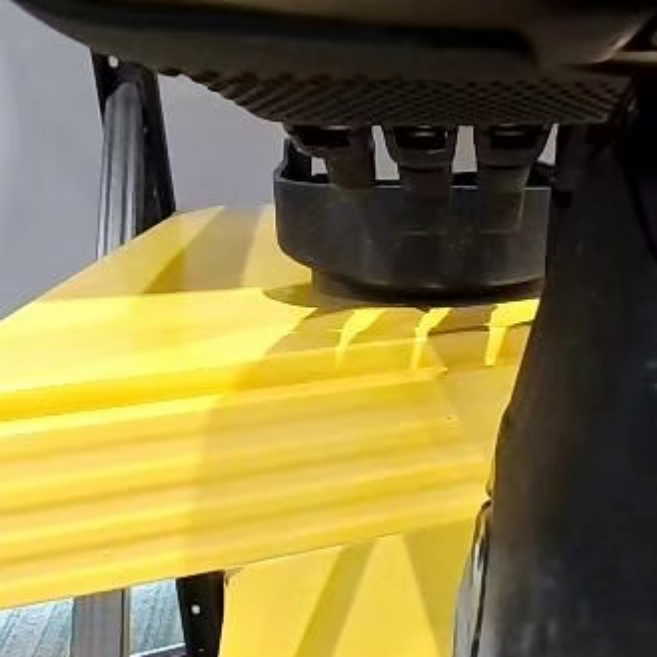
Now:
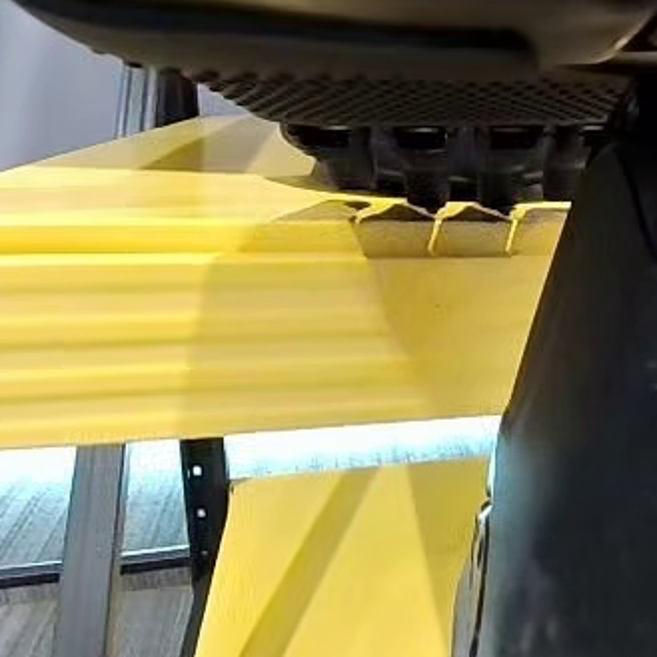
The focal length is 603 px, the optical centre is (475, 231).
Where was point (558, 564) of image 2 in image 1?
on the gripper
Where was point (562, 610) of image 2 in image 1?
on the gripper
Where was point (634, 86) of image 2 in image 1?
on the gripper
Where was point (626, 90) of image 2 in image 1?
on the gripper
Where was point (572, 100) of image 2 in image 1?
on the gripper
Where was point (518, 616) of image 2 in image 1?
on the gripper
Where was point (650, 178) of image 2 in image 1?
on the gripper
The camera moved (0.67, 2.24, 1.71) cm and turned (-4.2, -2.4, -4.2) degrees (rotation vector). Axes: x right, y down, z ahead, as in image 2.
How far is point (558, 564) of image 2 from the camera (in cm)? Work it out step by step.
Match in image 1: it moves with the camera, so can't triangulate
Depth by eye ≈ 7.4 cm
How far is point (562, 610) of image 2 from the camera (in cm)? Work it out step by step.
Match in image 1: it moves with the camera, so can't triangulate
Depth by eye ≈ 7.5 cm
